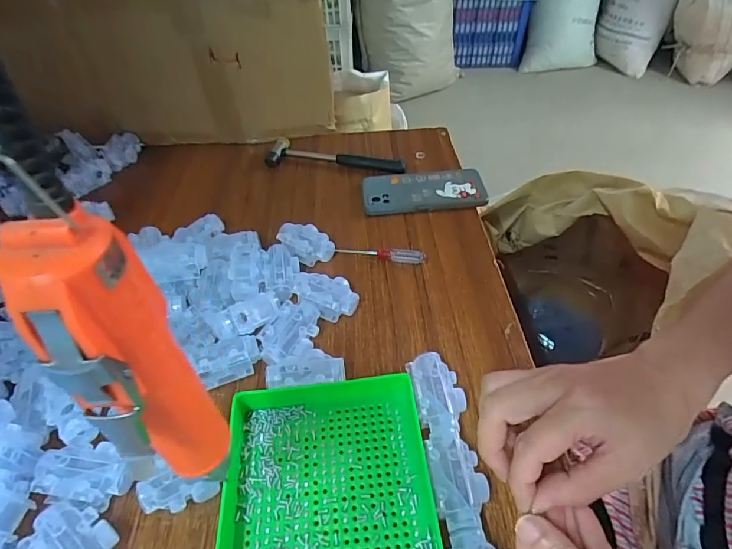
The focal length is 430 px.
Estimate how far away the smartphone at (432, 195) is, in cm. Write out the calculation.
Edge pixels: (362, 198), (485, 188)
Real size across the view ≈ 16.9 cm
Size in the image = √((485 − 362)² + (198 − 188)²) = 123 px
Distance = focal length × real size / size in the image = 430 × 16.9 / 123 = 59.1 cm
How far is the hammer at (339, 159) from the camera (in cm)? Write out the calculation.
Edge pixels: (266, 155), (403, 162)
Real size across the view ≈ 20.8 cm
Size in the image = √((403 − 266)² + (162 − 155)²) = 137 px
Distance = focal length × real size / size in the image = 430 × 20.8 / 137 = 65.3 cm
